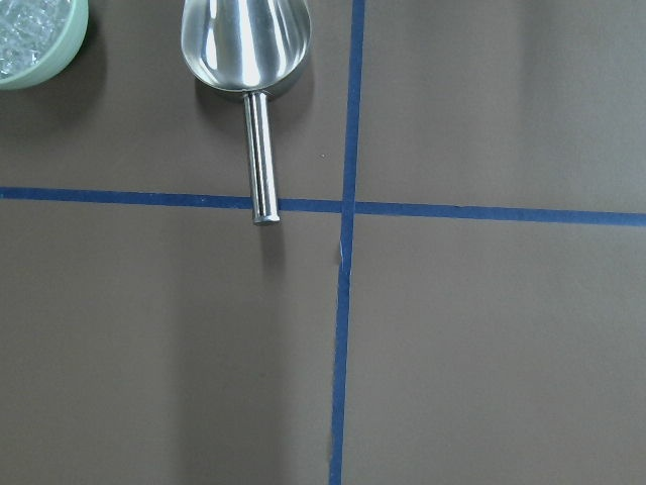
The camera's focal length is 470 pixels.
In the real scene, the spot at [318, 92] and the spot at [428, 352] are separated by 226 mm, point to point.
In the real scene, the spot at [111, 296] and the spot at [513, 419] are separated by 338 mm, point to point.
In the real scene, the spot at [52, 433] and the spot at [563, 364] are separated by 417 mm, point to point.
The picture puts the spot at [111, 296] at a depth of 382 mm.
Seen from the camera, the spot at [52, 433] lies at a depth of 382 mm.
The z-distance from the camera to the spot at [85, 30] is 362 mm.
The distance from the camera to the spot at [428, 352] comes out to 372 mm.
